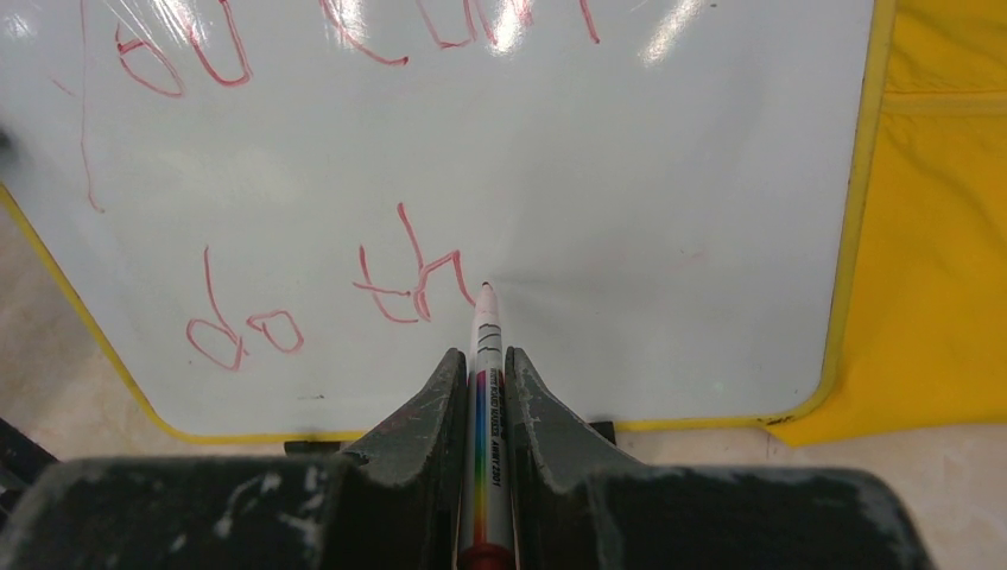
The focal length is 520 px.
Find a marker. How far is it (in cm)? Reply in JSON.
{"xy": [487, 525], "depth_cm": 8.7}
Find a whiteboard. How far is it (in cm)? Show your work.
Position in the image: (287, 165)
Edges: (26, 219), (843, 219)
Size in pixels = 843 − 26 = 817 px
True size ≈ 34.0 cm
Distance from the camera = focal length × true size / size in pixels = 520 × 34.0 / 817 = 21.6 cm
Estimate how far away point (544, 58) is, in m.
0.169
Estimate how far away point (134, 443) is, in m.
0.337
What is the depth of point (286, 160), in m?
0.200
